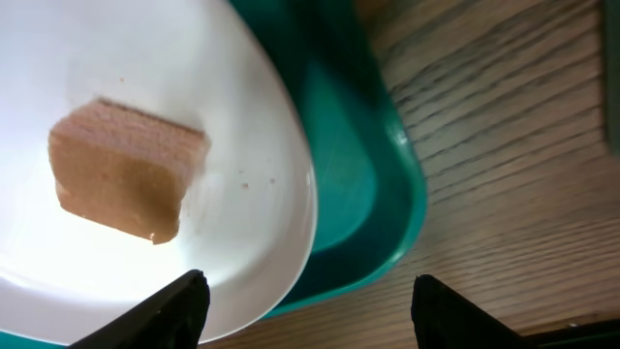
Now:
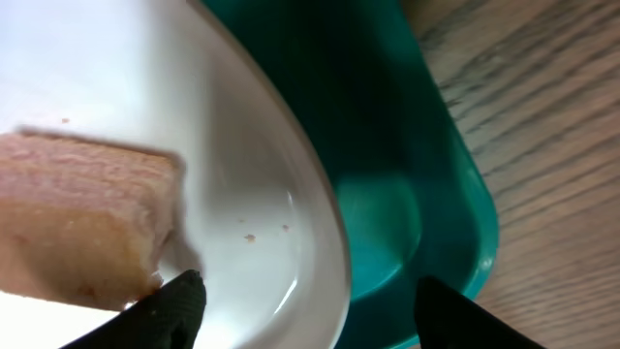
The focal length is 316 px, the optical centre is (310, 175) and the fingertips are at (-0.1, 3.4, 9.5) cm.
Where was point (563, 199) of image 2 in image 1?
[489, 181]
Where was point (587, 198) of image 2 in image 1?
[507, 181]
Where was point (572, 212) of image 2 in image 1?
[496, 192]
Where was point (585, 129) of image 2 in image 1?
[504, 128]
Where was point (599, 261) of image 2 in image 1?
[516, 234]
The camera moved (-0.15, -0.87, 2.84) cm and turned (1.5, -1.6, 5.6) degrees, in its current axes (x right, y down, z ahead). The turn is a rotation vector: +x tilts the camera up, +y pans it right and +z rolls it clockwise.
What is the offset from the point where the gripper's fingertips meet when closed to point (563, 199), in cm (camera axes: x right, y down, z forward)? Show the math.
In image 1: (489, 181)
Lens distortion: small
With the camera's turn undone = (489, 181) rotated by (-1.5, 1.6, -5.6) degrees = (501, 171)
Parallax in x = 501 − 563 = -62 px
Pixels from centre = 501 − 310 = 191 px
Depth = (focal length × move right − pixels from centre × move ahead) / parallax = (316 × (-0.15) − 191 × 2.84) / (-62) = (-47.4 − 542.44) / (-62) = -589.84 / (-62) = 9.5 cm
Right of the camera = (x − centre x) × depth / focal length = (563 − 310) × 9.5 / 316 = 7.6 cm
Down from the camera = (y − centre y) × depth / focal length = (199 − 175) × 9.5 / 316 = 0.7 cm
Offset = (right, down, depth) − fingertips = (7.6, 0.7, 9.5) − (-0.1, 3.4, 9.5) = (7.7, -2.7, 0.0) cm
Would closing now pinch that exact spot? no
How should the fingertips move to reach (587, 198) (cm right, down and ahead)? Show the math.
In image 1: (507, 181)
Lens distortion: small
With the camera's turn undone = (507, 181) rotated by (-1.5, 1.6, -5.6) degrees = (520, 169)
Parallax in x = 520 − 587 = -67 px
Pixels from centre = 520 − 310 = 210 px
Depth = (focal length × move right − pixels from centre × move ahead) / parallax = (316 × (-0.15) − 210 × 2.84) / (-67) = (-47.4 − 596.4) / (-67) = -643.8 / (-67) = 9.6 cm
Right of the camera = (x − centre x) × depth / focal length = (587 − 310) × 9.6 / 316 = 8.4 cm
Down from the camera = (y − centre y) × depth / focal length = (198 − 175) × 9.6 / 316 = 0.7 cm
Offset = (right, down, depth) − fingertips = (8.4, 0.7, 9.6) − (-0.1, 3.4, 9.5) = (8.5, -2.7, 0.1) cm
Would closing now pinch that exact spot? no
